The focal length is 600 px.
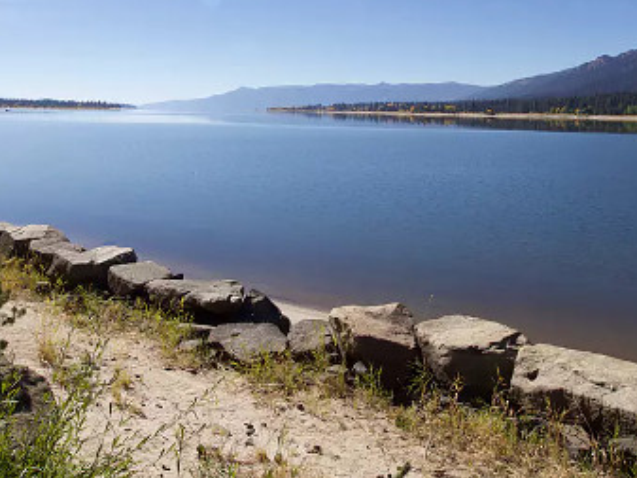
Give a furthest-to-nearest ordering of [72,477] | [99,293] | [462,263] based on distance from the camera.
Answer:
1. [462,263]
2. [99,293]
3. [72,477]

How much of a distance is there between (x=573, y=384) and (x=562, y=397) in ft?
0.64

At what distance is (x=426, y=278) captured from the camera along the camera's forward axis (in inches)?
723

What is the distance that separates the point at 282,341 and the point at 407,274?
396 inches

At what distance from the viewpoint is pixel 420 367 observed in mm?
8378

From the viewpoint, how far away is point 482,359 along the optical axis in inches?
315

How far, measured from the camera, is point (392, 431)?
7235 millimetres

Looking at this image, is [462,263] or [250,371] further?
[462,263]

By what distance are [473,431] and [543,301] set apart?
10.6m

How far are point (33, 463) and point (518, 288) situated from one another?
15862 mm

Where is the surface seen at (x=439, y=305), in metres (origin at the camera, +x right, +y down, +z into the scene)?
(2.97, 1.58, 16.14)

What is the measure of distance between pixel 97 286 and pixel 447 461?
770 cm

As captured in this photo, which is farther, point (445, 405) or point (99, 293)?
point (99, 293)

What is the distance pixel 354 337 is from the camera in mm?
8410

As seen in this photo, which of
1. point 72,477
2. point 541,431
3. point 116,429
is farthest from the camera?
point 541,431

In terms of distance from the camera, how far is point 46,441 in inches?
150

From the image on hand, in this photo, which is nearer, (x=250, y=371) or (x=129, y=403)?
(x=129, y=403)

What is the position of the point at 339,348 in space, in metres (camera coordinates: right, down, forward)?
(0.23, 1.45, 8.56)

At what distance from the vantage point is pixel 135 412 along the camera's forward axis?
21.7 feet

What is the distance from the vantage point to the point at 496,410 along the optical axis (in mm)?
7583

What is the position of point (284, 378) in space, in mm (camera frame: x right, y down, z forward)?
(-497, 1773, 8085)

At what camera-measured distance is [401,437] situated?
7.10 meters

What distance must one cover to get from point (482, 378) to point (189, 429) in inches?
147
